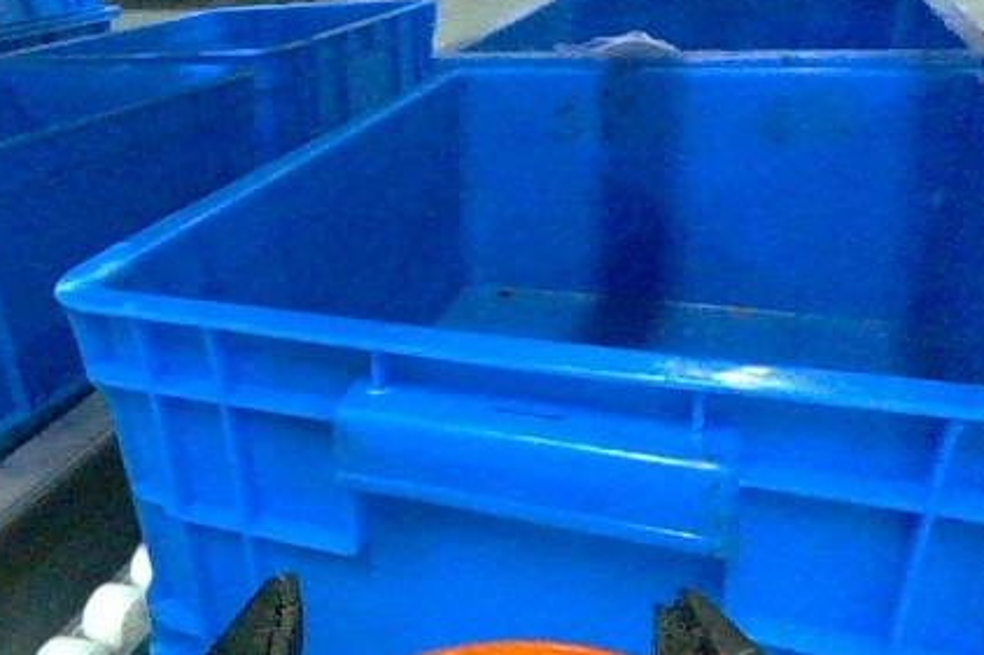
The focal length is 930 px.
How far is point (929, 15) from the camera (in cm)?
73.0
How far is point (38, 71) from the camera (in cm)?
84.3
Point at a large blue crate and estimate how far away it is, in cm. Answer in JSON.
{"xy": [838, 19], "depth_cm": 94.0}
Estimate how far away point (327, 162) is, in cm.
47.2
